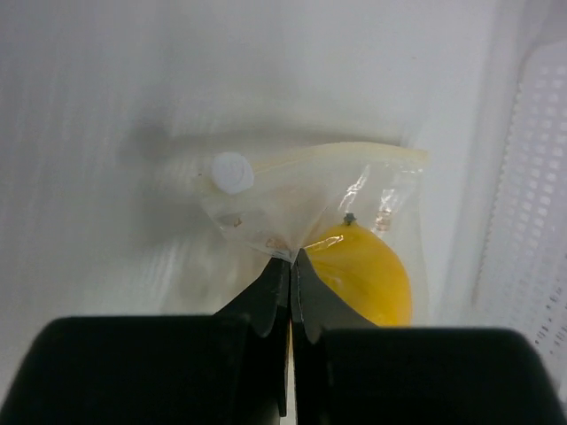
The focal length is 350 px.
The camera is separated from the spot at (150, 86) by 125 mm.
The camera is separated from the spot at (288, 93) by 161 mm.
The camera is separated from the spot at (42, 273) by 121 mm.
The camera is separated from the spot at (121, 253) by 136 mm.
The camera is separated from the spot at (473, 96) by 264 mm.
